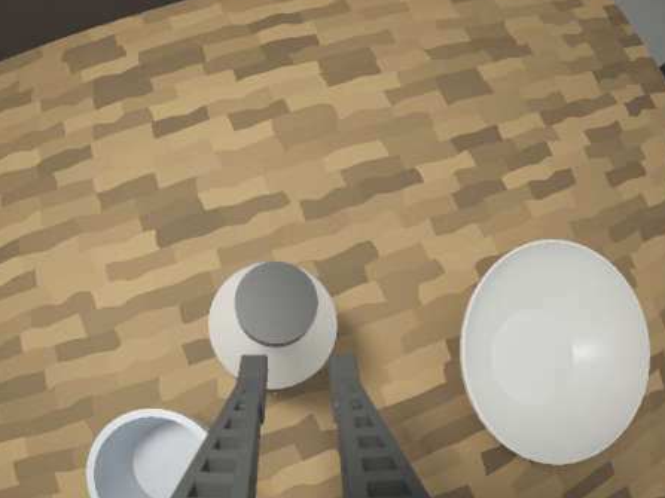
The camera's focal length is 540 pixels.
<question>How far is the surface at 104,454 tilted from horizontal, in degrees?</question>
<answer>88 deg</answer>
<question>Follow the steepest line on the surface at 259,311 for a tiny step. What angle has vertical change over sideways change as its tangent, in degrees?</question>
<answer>0 deg</answer>
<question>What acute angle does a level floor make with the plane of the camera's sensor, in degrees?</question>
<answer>18 deg</answer>
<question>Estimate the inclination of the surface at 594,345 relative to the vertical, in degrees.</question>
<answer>53 deg</answer>
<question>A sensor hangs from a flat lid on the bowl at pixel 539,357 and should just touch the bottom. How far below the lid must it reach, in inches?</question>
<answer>1.8 inches</answer>
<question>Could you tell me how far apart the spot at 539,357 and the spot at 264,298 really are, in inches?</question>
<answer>10.4 inches</answer>
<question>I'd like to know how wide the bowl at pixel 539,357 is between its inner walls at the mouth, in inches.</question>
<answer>5.8 inches</answer>
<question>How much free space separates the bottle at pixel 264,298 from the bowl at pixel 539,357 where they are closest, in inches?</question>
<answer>3.5 inches</answer>
